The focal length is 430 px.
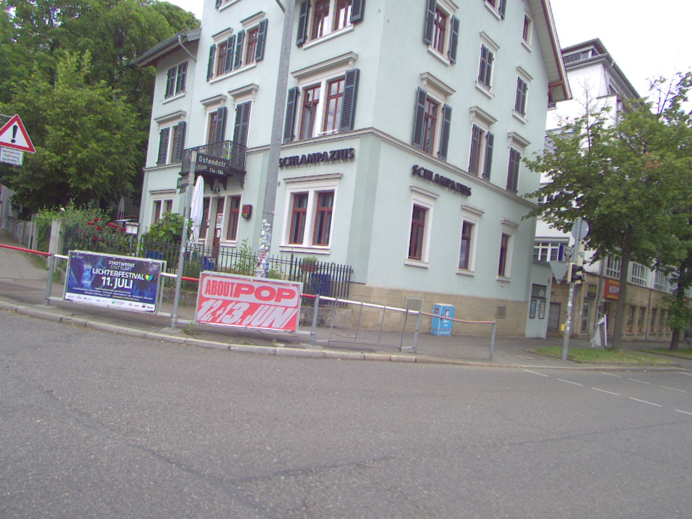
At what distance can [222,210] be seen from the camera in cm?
1767

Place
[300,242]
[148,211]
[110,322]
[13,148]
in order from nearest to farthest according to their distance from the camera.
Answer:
[110,322] < [13,148] < [300,242] < [148,211]

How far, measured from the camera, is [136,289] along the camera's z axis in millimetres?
7682

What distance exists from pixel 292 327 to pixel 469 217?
10.5 meters

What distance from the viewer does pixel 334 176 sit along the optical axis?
43.6 ft

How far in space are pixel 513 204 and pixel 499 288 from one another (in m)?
3.58

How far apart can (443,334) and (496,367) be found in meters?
4.85

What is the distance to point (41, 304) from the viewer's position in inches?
315

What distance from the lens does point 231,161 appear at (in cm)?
1661

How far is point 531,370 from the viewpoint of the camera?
34.4 ft

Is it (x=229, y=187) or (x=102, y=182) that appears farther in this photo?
(x=102, y=182)

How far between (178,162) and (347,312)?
40.8 feet

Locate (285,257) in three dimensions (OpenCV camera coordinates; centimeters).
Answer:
(-207, -7, 1455)

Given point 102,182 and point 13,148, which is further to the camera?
point 102,182

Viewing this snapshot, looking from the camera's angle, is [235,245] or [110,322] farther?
[235,245]

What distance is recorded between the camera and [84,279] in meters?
7.81

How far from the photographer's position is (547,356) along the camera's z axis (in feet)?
45.3

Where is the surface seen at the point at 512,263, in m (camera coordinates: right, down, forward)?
(7.32, 0.17, 18.99)

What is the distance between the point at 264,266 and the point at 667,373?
47.0ft

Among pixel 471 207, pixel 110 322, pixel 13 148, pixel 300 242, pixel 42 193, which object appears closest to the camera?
pixel 110 322

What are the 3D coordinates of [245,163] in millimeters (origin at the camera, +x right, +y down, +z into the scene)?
(-3860, -3526, 16392)

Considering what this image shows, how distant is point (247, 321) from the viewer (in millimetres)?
7897

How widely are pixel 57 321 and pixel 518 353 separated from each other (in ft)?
40.6
